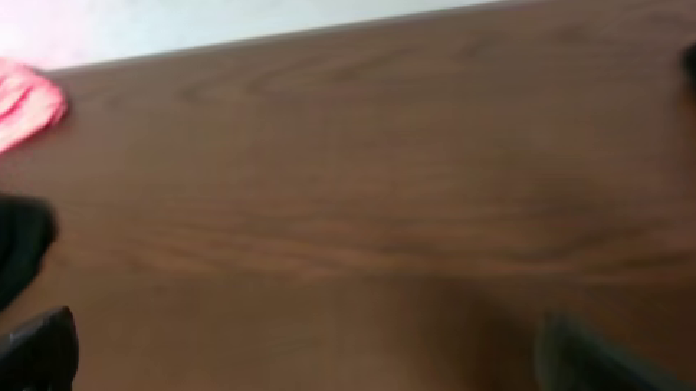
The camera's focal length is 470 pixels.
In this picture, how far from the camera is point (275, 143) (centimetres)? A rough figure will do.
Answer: 46 cm.
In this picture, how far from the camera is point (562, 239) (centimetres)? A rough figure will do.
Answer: 33 cm.
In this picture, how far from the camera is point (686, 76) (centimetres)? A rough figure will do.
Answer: 40 cm.
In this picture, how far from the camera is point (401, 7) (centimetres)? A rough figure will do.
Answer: 55 cm.
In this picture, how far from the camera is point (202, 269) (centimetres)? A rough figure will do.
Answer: 38 cm.
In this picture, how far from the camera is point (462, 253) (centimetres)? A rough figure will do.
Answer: 34 cm.
